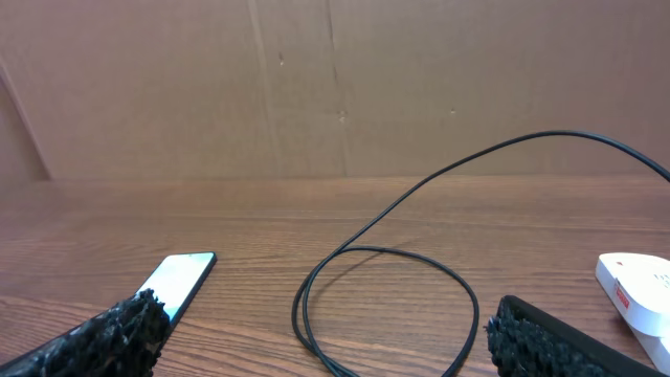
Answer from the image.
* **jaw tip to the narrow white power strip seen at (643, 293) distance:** 29.3 centimeters
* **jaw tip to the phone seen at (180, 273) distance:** 39.5 centimeters
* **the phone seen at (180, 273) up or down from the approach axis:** down
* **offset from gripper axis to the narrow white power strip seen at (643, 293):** right 23.7 centimeters; down 11.0 centimeters
